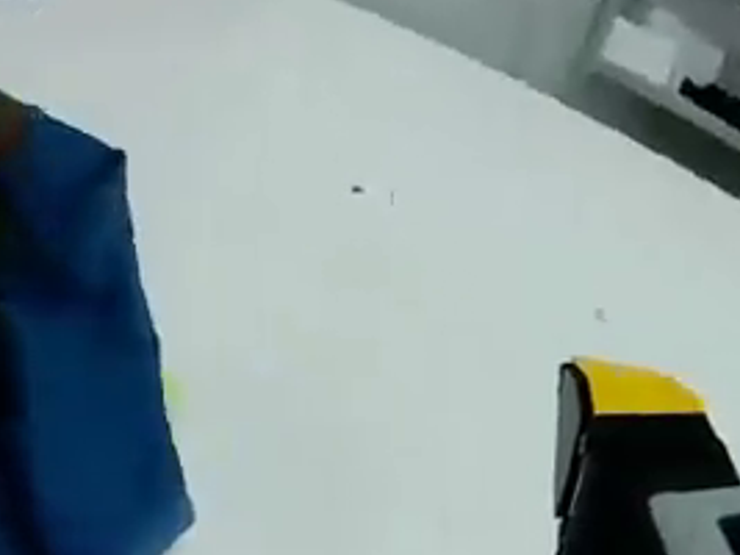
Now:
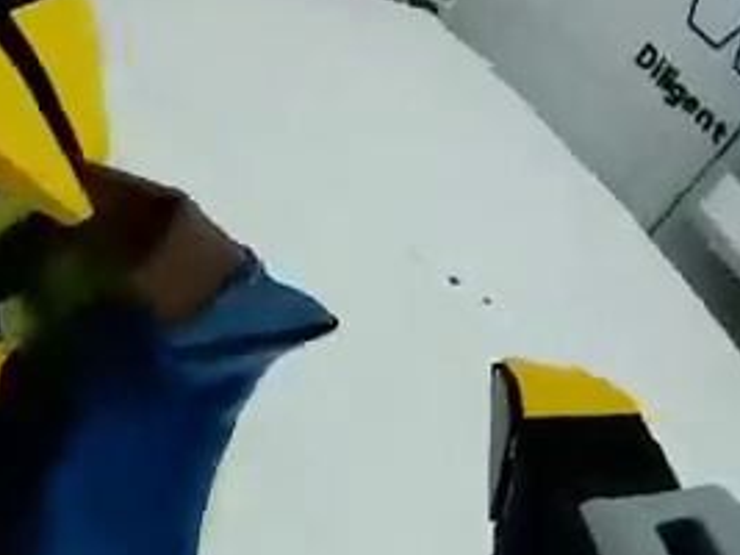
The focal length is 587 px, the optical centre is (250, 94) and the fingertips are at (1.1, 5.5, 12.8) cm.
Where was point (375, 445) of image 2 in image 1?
[331, 350]
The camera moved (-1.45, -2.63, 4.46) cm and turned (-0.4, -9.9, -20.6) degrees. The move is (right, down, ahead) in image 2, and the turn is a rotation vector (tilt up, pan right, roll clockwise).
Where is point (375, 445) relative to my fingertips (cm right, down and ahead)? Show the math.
In image 1: (331, 350)
Lens distortion: too large to triangulate
Depth ≈ 25.1 cm
Right of the camera ≈ 6.3 cm
Down from the camera ≈ 17.5 cm
From the fingertips = (right, down, depth) - fingertips = (6.3, 17.5, 25.1) - (1.1, 5.5, 12.8) = (5.2, 12.0, 12.3) cm
Between the fingers? no
